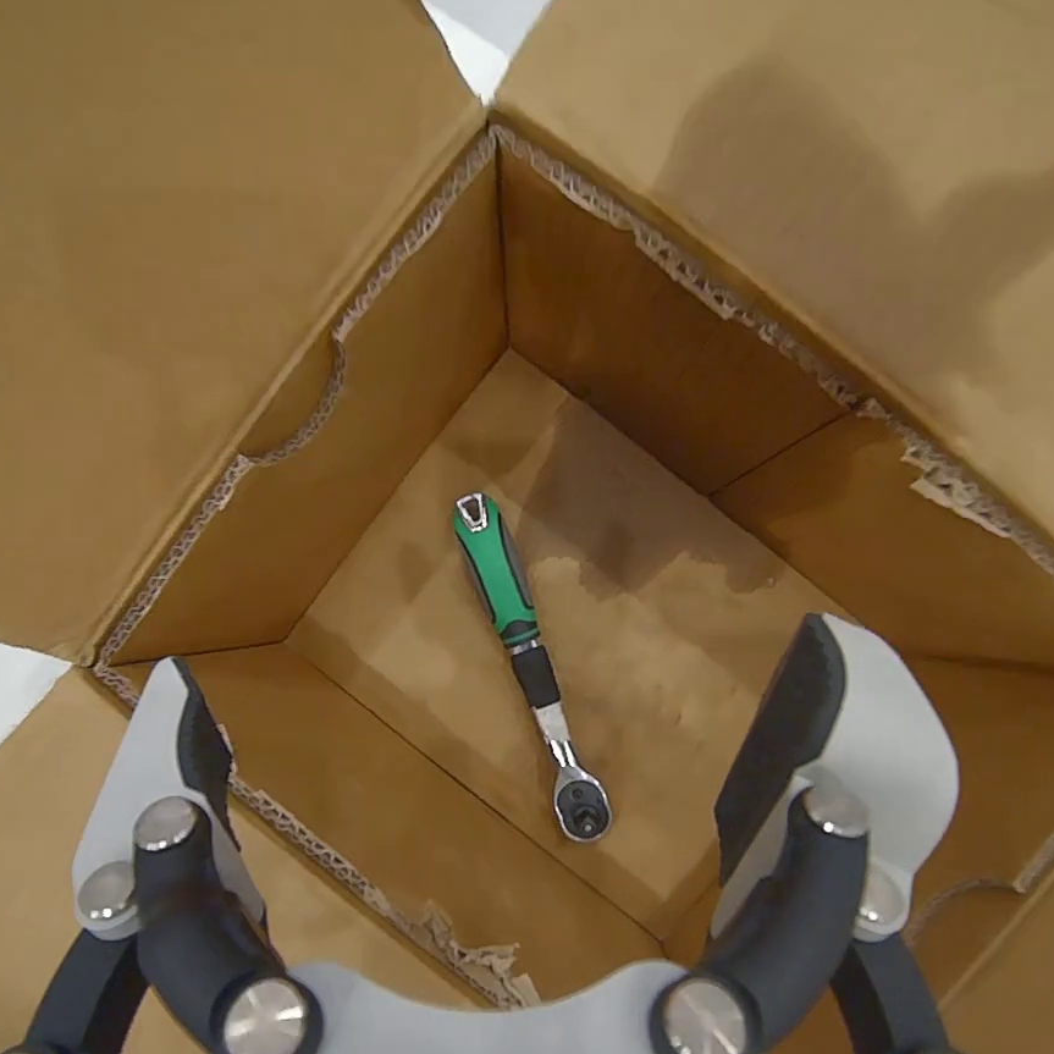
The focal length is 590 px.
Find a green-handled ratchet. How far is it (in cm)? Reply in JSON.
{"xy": [530, 667], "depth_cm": 32.2}
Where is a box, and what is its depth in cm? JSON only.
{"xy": [607, 319], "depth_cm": 24.2}
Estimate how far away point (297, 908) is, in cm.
18.9
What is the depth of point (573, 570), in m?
0.338
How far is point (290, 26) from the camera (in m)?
0.139
